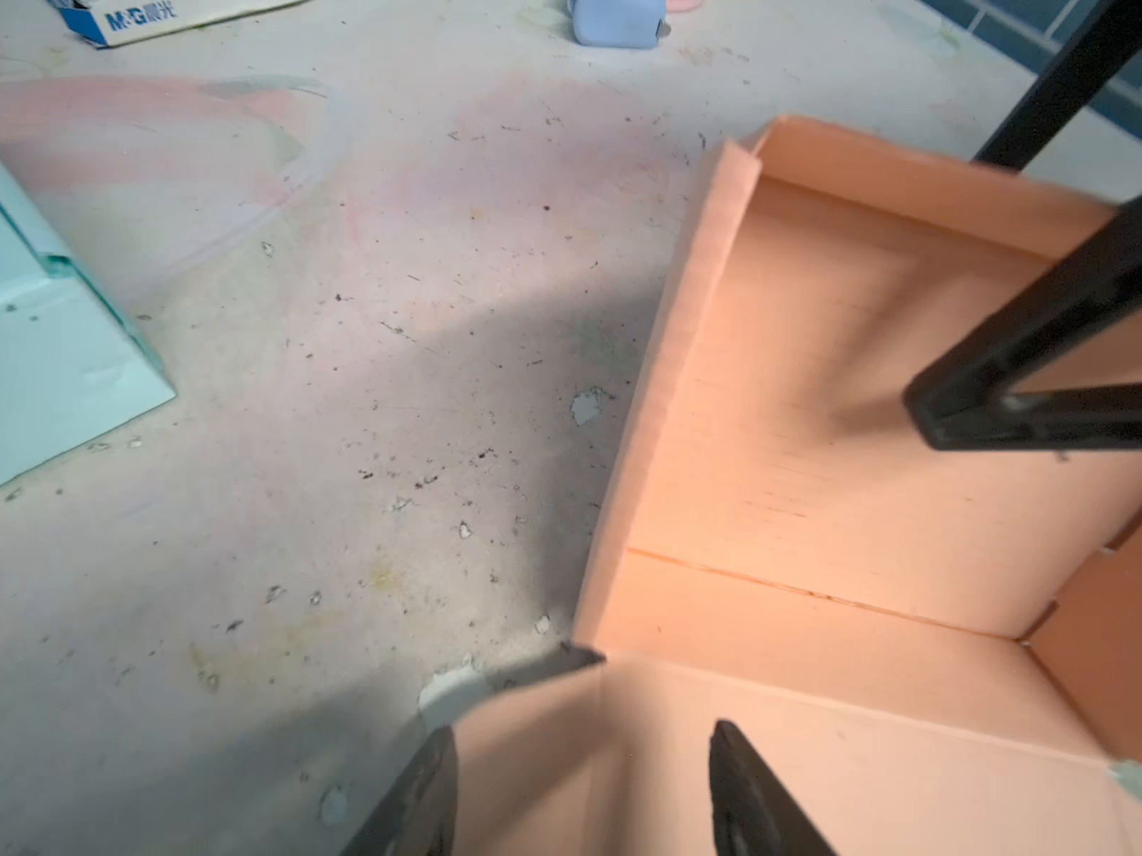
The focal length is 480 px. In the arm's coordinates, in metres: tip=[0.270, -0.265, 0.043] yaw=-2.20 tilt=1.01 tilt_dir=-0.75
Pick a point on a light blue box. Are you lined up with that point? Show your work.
Light blue box: pixel (34, 367)
Going straight down, the gripper lands at: (551, 752)
Gap right in the picture ≈ -0.139 m
Gap up in the picture ≈ 0.083 m
Picture right, in the arm's axes = (cos(yaw), sin(yaw)) = (cos(-2.20), sin(-2.20)) = (-0.589, -0.808)
Picture up, in the arm's axes = (-sin(yaw), cos(yaw)) = (0.808, -0.589)
Move = gap right × picture right + gap up × picture up = -0.139 × (-0.589, -0.808) + 0.083 × (0.808, -0.589) = (0.149, 0.063) m
New position = tip + move = (0.270, -0.265) + (0.149, 0.063) = (0.419, -0.202) m
Distance to move = √(0.149² + 0.063²) = 0.162 m
Lined up (within 0.02 m)? 0.162 ≥ 0.02, so no
